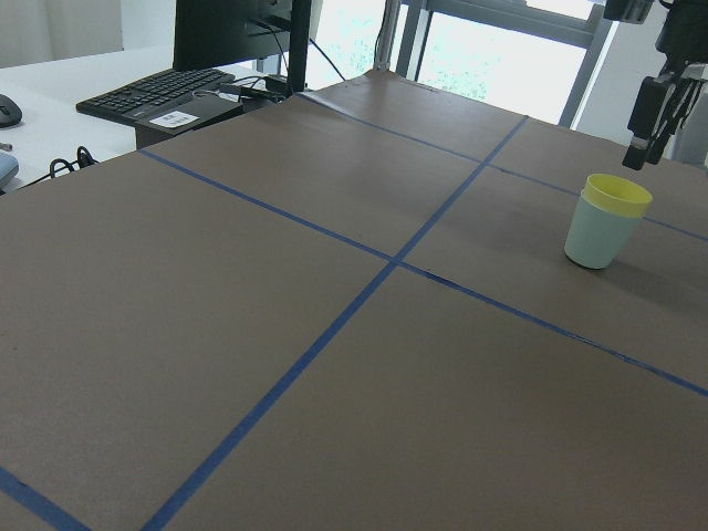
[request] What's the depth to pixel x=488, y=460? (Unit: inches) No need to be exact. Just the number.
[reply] 15
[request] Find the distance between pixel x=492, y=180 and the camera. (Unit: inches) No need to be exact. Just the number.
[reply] 33
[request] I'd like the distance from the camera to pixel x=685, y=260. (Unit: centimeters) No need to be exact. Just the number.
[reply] 72
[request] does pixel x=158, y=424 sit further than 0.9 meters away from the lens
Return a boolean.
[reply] False
